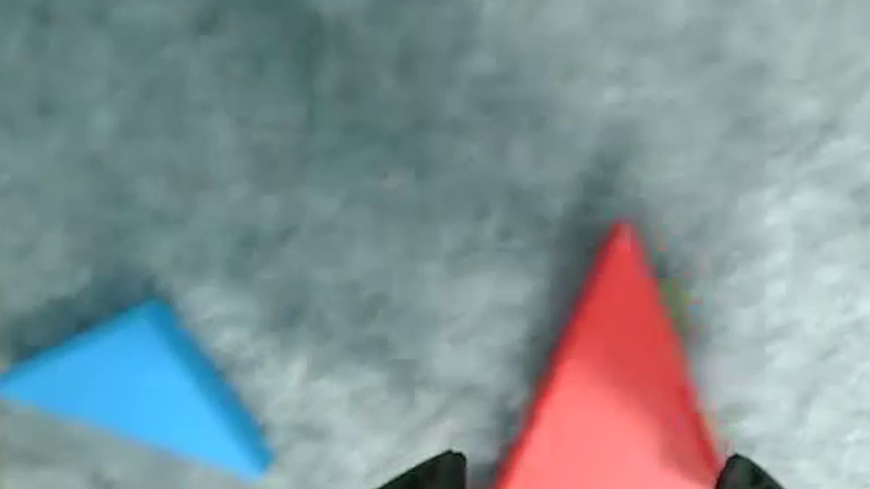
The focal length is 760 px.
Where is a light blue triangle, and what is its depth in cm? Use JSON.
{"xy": [134, 378], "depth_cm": 12.4}
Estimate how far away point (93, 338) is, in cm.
12.2
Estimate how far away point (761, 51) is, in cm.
10.8
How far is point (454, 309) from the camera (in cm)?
12.6
